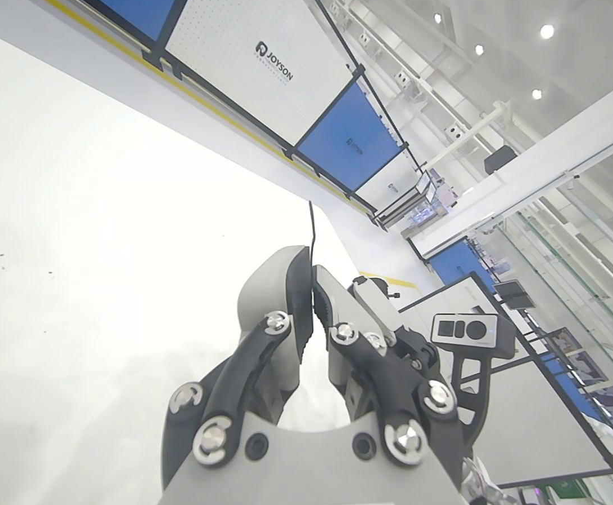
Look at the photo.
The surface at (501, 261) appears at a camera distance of 4013 millimetres.
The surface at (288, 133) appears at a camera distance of 2584 millimetres.
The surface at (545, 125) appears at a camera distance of 3972 millimetres.
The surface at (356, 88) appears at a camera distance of 2377 millimetres.
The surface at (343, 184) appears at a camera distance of 3342 millimetres.
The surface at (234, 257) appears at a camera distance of 372 millimetres.
